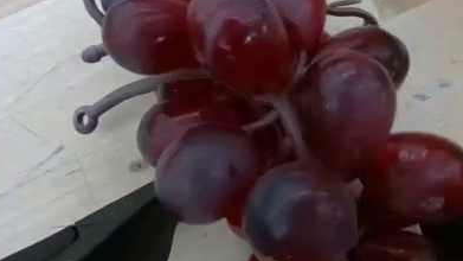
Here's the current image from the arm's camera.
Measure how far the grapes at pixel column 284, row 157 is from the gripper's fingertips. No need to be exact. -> ~4 cm
